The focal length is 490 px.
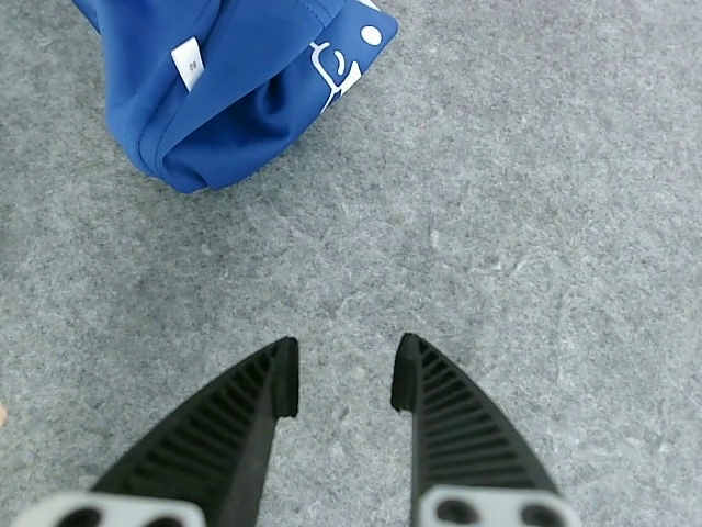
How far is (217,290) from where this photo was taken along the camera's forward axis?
24.7 cm

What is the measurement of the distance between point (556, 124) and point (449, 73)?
69 mm

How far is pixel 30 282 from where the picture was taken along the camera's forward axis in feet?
0.772

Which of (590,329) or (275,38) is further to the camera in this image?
(590,329)

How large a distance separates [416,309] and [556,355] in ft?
0.263

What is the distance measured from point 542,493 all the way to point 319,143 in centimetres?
21.7

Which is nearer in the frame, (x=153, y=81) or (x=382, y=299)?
(x=153, y=81)

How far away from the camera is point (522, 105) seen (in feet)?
0.939

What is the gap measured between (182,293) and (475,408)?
180mm

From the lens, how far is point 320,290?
0.832ft

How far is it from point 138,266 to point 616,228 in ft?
0.847

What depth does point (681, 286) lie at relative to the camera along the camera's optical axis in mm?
283

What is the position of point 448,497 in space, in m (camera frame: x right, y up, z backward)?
(0.014, -0.037, -0.078)

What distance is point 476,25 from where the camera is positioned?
0.951 ft

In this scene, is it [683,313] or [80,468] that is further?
[683,313]

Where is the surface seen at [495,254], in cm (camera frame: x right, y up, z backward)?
(7.4, 0.5, -27.0)

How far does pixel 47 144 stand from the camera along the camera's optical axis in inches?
9.69

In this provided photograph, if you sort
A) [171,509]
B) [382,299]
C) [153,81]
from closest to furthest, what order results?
[171,509], [153,81], [382,299]

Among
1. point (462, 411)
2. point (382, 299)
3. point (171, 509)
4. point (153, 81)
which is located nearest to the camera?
point (171, 509)

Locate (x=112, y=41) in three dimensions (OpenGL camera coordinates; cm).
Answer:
(-10.6, 9.6, -21.4)

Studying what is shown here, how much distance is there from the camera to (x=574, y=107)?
0.291 meters

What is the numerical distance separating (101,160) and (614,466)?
1.006ft

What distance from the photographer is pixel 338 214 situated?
261mm
